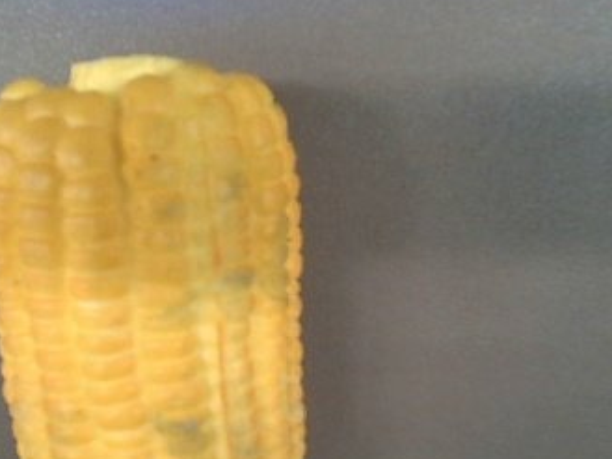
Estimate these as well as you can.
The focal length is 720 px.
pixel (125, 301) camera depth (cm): 10.2
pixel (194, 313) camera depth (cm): 10.5
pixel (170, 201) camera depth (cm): 10.1
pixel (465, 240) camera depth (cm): 14.8
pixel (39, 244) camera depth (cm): 10.0
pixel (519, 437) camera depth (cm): 15.7
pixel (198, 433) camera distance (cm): 10.8
